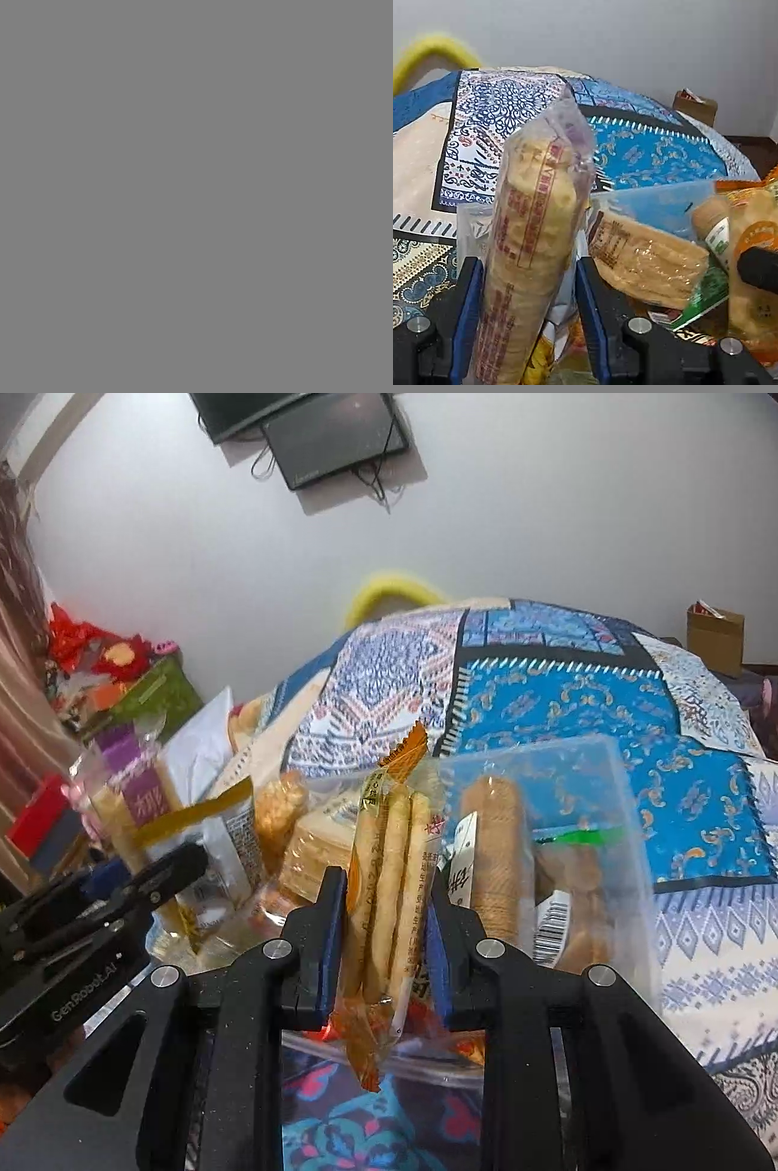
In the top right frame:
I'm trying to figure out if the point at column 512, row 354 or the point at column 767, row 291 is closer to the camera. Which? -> point at column 512, row 354
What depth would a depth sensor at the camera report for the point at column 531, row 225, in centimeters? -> 7.7
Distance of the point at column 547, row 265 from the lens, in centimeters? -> 8.3
